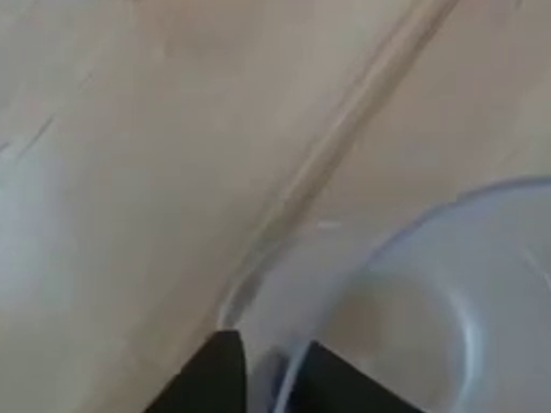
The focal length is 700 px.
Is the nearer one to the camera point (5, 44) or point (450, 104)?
point (5, 44)

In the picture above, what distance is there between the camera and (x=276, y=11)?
171 mm

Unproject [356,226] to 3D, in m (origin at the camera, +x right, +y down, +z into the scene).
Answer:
(0.019, 0.005, 0.172)

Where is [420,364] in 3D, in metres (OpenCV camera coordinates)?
(0.035, 0.038, 0.172)

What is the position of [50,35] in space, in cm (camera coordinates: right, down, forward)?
(-5.2, -4.0, 16.0)

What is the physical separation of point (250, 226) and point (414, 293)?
0.141 ft

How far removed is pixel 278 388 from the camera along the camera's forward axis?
0.166m

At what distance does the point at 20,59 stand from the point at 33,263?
0.047m

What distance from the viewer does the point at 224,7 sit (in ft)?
0.554

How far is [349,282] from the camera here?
170mm

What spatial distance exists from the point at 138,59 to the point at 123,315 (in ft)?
0.197

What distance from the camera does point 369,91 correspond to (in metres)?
0.175

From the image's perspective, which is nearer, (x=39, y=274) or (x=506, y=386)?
(x=39, y=274)

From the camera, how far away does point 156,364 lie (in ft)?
0.528

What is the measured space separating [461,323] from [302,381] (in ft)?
0.303

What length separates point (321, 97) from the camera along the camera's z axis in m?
0.172

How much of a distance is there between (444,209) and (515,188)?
2.0 cm

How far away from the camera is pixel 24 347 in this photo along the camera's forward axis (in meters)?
0.155

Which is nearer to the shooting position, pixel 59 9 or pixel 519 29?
pixel 59 9

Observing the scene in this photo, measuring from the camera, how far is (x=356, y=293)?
6.68 inches
